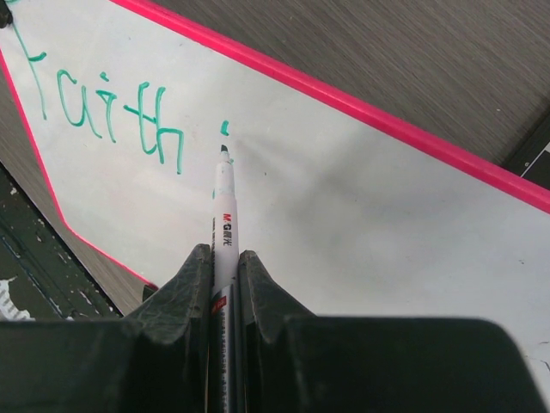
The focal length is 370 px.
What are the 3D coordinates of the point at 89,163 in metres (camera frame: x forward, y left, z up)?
(0.270, 0.141, 0.033)

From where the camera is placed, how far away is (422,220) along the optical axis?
16.6 centimetres

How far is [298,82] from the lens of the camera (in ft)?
0.493

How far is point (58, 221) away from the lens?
1.413 ft

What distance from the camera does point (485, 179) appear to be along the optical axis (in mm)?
143

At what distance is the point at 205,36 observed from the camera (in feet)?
0.510

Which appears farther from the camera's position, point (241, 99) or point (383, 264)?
point (383, 264)

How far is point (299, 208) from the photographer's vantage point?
0.646ft

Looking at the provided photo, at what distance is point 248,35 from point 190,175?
0.779 feet

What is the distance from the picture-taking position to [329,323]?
0.035m

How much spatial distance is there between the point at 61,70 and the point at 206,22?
23.0cm

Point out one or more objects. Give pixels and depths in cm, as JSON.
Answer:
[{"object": "white marker", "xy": [225, 207], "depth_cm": 14.3}]

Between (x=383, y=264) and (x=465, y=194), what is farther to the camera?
(x=383, y=264)

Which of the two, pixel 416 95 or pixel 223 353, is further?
pixel 416 95

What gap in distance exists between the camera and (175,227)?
27.7cm

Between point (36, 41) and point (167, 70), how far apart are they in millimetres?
97

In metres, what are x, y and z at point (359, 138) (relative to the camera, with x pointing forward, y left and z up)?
(0.153, -0.033, 0.027)

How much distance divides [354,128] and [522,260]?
0.086m
